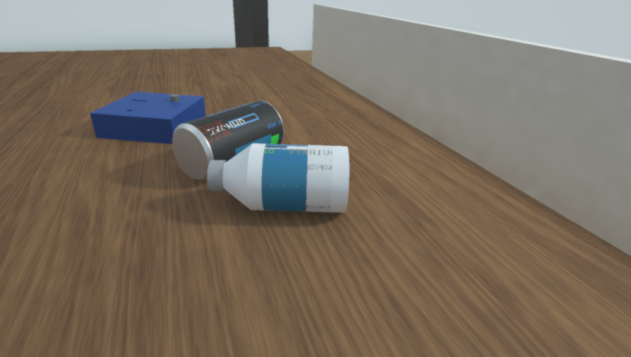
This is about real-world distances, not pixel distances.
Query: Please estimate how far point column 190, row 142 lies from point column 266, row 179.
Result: 113mm
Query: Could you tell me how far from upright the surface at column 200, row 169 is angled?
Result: 0 degrees
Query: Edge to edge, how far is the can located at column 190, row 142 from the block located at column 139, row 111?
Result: 71mm
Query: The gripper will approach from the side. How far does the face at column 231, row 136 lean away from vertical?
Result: 32 degrees
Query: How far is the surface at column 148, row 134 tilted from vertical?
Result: 0 degrees
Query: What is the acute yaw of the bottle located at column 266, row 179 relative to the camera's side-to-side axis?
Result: 0 degrees
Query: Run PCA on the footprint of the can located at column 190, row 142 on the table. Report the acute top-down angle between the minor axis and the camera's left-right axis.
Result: 34 degrees
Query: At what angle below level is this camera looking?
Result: 28 degrees
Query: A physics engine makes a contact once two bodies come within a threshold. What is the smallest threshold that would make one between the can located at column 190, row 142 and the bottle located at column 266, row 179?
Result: 15mm
